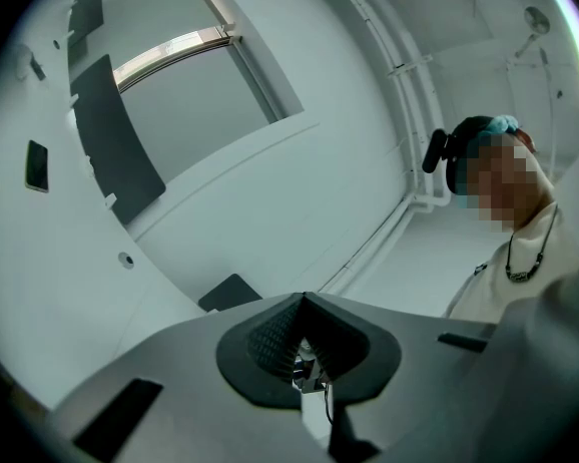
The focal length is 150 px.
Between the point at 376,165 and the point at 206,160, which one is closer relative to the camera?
the point at 206,160

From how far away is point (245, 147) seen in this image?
24.65 inches

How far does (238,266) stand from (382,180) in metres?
1.345

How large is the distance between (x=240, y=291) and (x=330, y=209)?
0.713 m

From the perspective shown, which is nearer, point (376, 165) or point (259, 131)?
point (259, 131)

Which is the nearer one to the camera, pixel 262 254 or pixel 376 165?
pixel 262 254

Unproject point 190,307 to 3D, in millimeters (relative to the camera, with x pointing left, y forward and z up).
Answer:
(453, 598, -349)

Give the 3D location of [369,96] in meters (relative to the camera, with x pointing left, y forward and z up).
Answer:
(-0.672, 0.906, 1.166)

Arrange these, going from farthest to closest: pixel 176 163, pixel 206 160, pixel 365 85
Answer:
pixel 365 85 → pixel 176 163 → pixel 206 160

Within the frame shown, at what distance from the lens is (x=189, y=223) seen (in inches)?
24.53

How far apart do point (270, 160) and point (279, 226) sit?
355 millimetres

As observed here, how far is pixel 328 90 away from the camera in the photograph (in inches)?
29.10

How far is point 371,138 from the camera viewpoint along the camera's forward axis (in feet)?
3.308

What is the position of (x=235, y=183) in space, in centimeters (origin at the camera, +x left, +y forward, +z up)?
(25.4, 67.1, 22.1)

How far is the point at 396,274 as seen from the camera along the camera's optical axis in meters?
1.121

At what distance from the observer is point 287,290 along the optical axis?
0.957 meters

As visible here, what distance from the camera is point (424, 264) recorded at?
1036 millimetres

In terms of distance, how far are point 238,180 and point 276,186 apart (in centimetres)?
19.7

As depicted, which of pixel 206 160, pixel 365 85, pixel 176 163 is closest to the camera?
pixel 206 160

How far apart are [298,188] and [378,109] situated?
1.151 metres

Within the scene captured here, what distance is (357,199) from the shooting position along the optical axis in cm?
106.7

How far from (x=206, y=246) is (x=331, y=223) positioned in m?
0.758

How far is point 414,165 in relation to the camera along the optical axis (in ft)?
3.999
